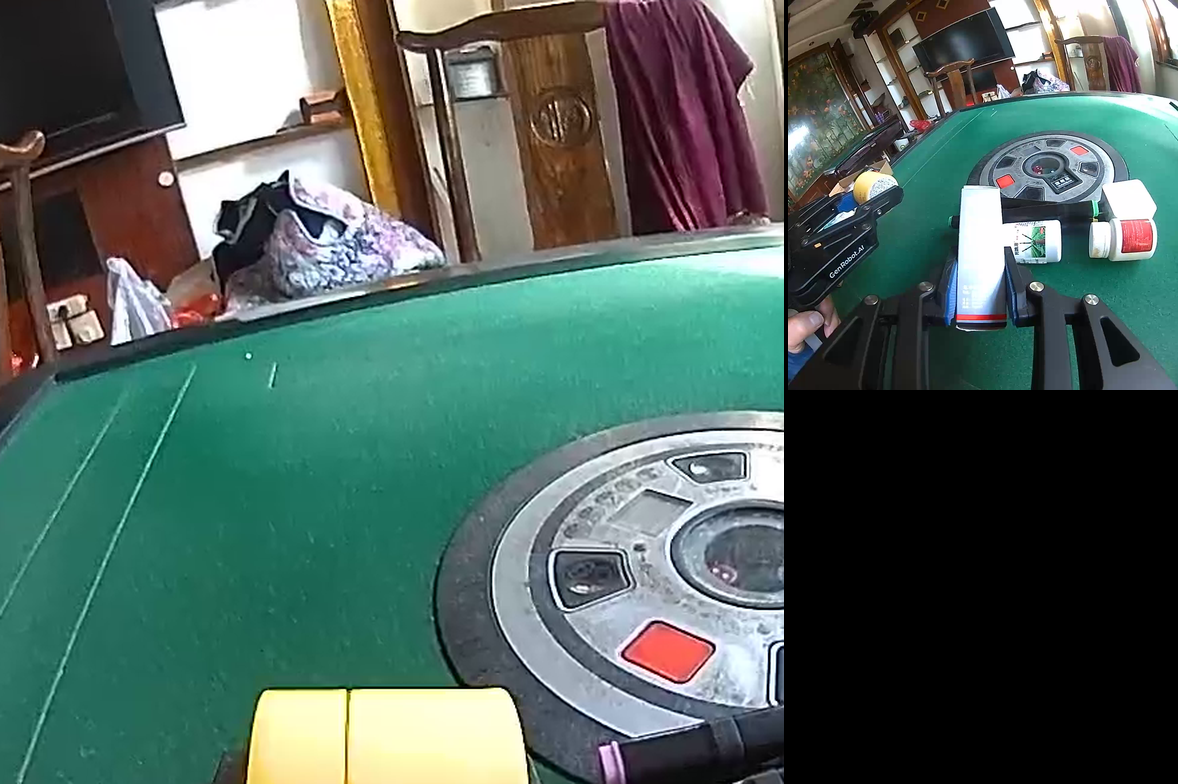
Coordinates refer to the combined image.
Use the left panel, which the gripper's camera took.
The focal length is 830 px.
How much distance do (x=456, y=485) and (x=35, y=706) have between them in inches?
7.70

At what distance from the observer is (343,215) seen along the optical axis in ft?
6.15

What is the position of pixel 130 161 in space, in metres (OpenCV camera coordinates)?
(-0.705, -0.663, 2.158)

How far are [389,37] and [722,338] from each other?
182.9 cm

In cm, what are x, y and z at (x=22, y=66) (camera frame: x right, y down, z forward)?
(-94.0, -91.3, 191.7)

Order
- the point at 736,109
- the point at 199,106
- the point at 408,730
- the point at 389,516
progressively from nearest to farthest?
1. the point at 408,730
2. the point at 389,516
3. the point at 736,109
4. the point at 199,106

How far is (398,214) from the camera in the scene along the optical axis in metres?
2.23

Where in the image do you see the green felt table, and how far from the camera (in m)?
[168, 568], 0.337 m

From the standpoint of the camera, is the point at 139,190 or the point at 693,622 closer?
the point at 693,622

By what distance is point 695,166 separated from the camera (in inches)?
46.50

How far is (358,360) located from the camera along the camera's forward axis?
531 millimetres

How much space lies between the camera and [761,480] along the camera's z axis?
0.31 metres

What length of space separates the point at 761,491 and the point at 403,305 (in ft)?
1.21

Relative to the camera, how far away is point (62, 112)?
1982 mm

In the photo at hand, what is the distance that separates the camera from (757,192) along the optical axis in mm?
1195

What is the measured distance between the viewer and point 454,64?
2057 millimetres

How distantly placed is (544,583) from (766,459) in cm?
12.4

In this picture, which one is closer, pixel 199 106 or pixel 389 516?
pixel 389 516
